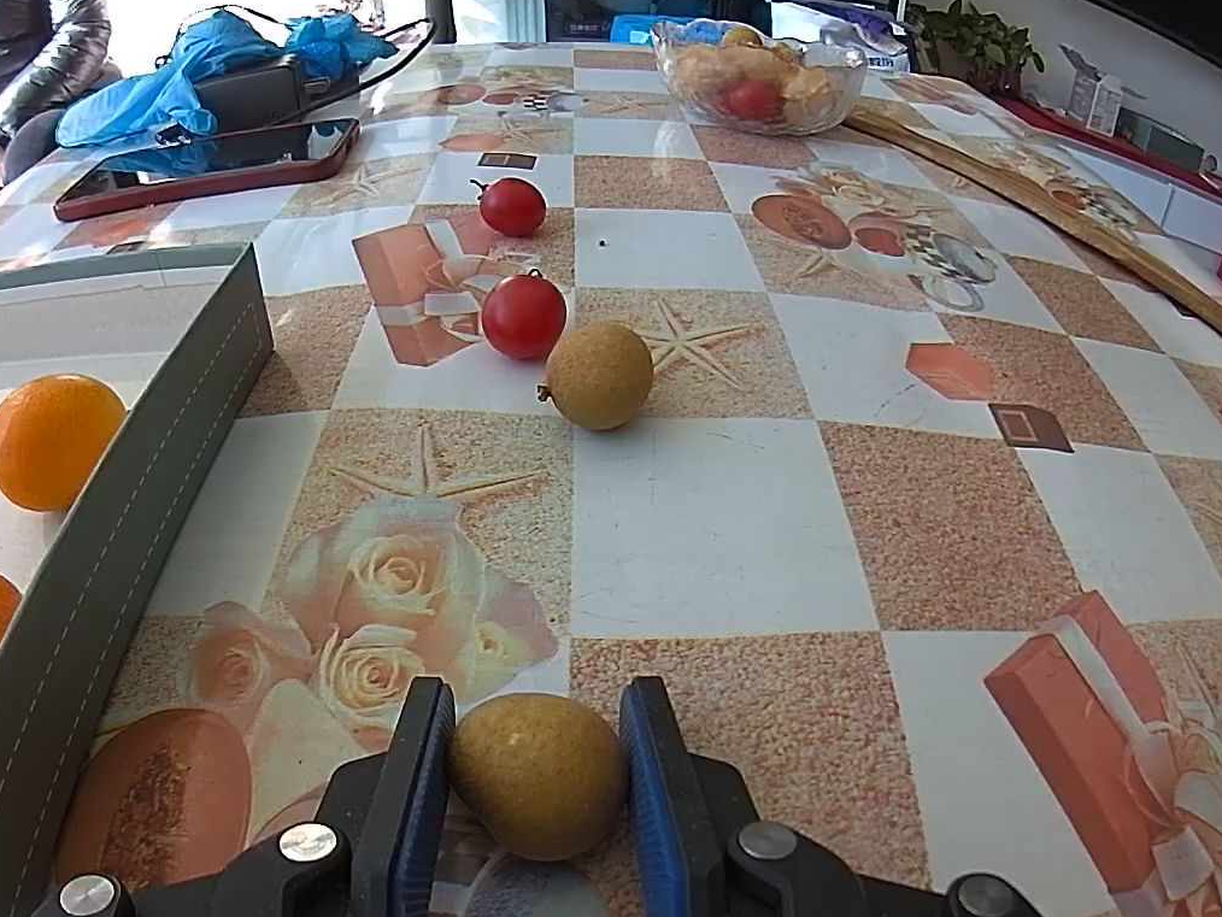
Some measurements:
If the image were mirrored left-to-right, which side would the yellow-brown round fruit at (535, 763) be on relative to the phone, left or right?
left
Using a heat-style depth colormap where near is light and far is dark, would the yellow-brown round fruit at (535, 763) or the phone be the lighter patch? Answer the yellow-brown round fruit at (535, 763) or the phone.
the yellow-brown round fruit
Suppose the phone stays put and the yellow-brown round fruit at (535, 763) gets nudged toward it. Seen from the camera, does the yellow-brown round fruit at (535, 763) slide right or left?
left
